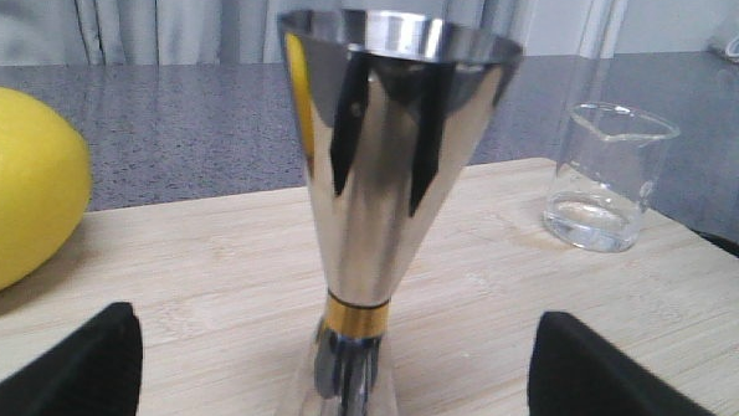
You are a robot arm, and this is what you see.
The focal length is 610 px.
(1) How big is the sideways gap from the hand to the jigger, and which way? Give it in cm.
Solution: 0.9 cm right
(2) how much do i slide the jaws over and up or down so they're lined up on the lemon
Give it in cm.
Solution: 9.9 cm left, then 0.8 cm up
(3) Along the direction of approach, how far does the lemon lie ahead of the tips? Give it in cm.
Solution: 8.3 cm
(4) The jigger - up or down from the tool axis in the wrist image?
Solution: up
(5) What's the z-distance of the jigger from the camera? Give it in cm.
Solution: 9.6 cm
